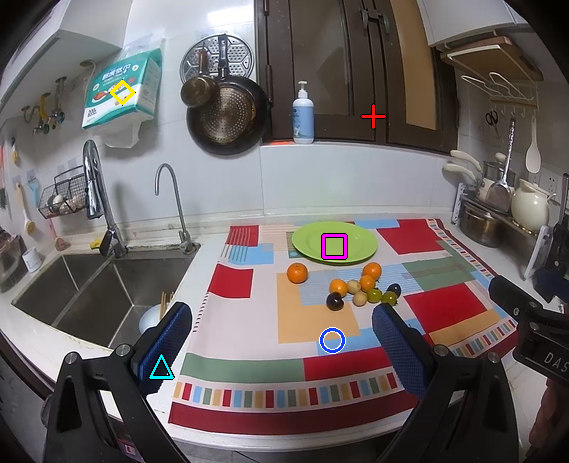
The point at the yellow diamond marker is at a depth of 33.6 cm.
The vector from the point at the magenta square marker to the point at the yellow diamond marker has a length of 68.1 cm.
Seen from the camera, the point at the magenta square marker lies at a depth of 52.5 cm.
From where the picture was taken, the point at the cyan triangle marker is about 6.8 cm away.
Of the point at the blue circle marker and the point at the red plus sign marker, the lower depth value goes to the point at the blue circle marker.
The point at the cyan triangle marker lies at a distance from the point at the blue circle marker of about 26.8 cm.
